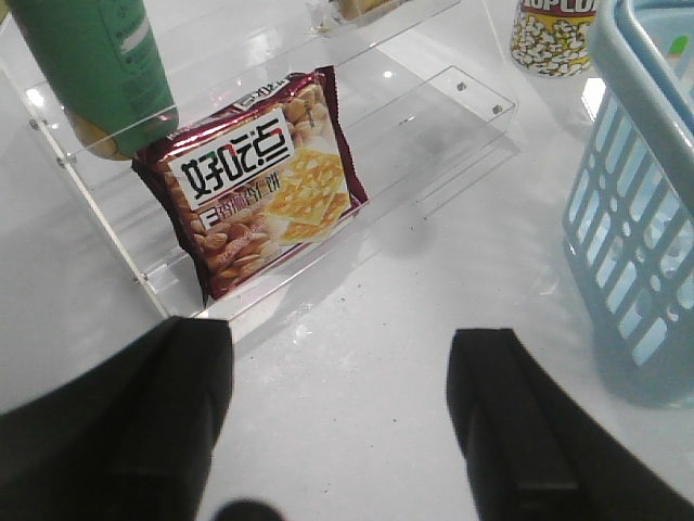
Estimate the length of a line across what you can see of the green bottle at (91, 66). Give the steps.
Real size ≈ 6.3 cm
Opposite edges: (52, 87), (153, 35)
Apparent size = √((153 − 52)² + (87 − 35)²) = 114 px
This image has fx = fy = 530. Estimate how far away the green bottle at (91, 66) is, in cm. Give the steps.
Depth = focal length × real size ÷ apparent size = 530 × 6.3 ÷ 114 = 29.3 cm
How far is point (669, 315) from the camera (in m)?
0.29
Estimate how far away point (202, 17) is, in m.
0.63
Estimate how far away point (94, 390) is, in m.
0.08
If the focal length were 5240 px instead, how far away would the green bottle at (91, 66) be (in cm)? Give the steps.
Depth = focal length × real size ÷ apparent size = 5240 × 6.3 ÷ 114 = 289.6 cm
